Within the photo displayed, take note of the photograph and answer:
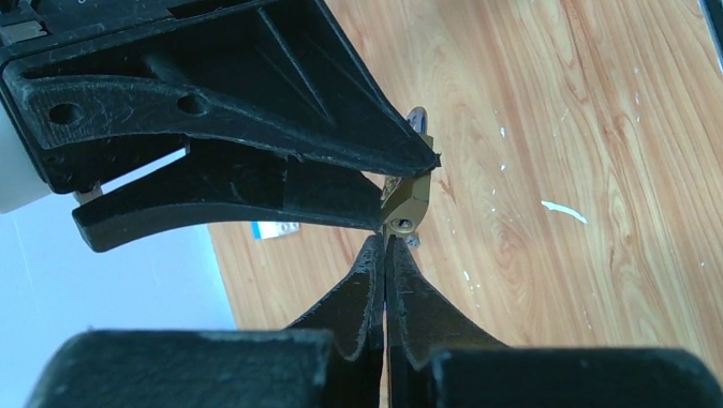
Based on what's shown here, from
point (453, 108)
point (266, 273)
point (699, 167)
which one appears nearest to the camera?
point (699, 167)

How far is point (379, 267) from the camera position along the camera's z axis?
0.113 metres

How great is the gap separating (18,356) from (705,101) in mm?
763

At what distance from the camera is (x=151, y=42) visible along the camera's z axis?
0.141 m

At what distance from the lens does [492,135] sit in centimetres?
34.1

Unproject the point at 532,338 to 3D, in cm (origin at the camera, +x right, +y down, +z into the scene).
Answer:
(13.2, 10.4, 35.0)

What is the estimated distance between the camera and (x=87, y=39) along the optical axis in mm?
134

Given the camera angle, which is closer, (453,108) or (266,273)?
(453,108)

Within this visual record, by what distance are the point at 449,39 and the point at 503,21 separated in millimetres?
48

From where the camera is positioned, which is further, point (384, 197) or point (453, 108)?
point (453, 108)

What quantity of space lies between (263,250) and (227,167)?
0.463 metres

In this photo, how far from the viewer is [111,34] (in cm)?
13.7

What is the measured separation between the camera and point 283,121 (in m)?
0.149

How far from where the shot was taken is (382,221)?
0.175 metres

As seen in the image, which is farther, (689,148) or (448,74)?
(448,74)

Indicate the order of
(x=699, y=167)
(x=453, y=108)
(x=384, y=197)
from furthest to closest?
(x=453, y=108) > (x=699, y=167) > (x=384, y=197)

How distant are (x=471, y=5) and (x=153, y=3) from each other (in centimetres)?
24.6

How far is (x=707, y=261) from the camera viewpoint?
0.252 meters

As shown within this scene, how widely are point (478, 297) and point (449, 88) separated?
172mm

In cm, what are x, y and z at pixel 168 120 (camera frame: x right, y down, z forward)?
(-5.8, -2.5, 14.3)

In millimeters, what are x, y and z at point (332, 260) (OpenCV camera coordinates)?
(-32, 63, 527)

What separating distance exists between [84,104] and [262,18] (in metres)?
0.063

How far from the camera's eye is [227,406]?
0.032m
